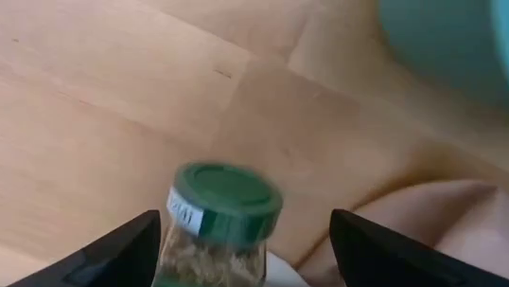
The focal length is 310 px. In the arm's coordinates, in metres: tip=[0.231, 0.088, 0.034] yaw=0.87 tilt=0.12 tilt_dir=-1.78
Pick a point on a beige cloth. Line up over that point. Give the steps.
Beige cloth: at (460, 216)
Spot straight below the gripper: (251, 222)
Gap right in the image ≈ 0.085 m
Gap up in the image ≈ -0.006 m
Image right, in the arm's axes = (cos(yaw), sin(yaw)) = (cos(0.87), sin(0.87)) = (0.645, 0.764)
Image up, in the arm's axes = (-sin(yaw), cos(yaw)) = (-0.764, 0.645)
Move = gap right · image right + gap up · image up = 0.085 · (0.645, 0.764) + (-0.006) · (-0.764, 0.645) = (0.059, 0.061) m
Target = tip + move = (0.231, 0.088) + (0.059, 0.061) = (0.290, 0.149) m
Distance to move = √(0.059² + 0.061²) = 0.085 m
Lined up to begin with (within 0.02 m)? 0.085 ≥ 0.02, so no
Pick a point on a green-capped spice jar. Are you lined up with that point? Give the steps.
Green-capped spice jar: at (224, 204)
Spot straight below the gripper: (251, 222)
Gap right in the image ≈ -0.010 m
Gap up in the image ≈ 0.007 m
Image right, in the arm's axes = (cos(yaw), sin(yaw)) = (cos(0.87), sin(0.87)) = (0.645, 0.764)
Image up, in the arm's axes = (-sin(yaw), cos(yaw)) = (-0.764, 0.645)
Move = gap right · image right + gap up · image up = -0.010 · (0.645, 0.764) + 0.007 · (-0.764, 0.645) = (-0.012, -0.003) m
Target = tip + move = (0.231, 0.088) + (-0.012, -0.003) = (0.219, 0.085) m
Distance to move = √((-0.012)² + (-0.003)²) = 0.012 m
Lined up (within 0.02 m)? 0.012 < 0.02, so yes
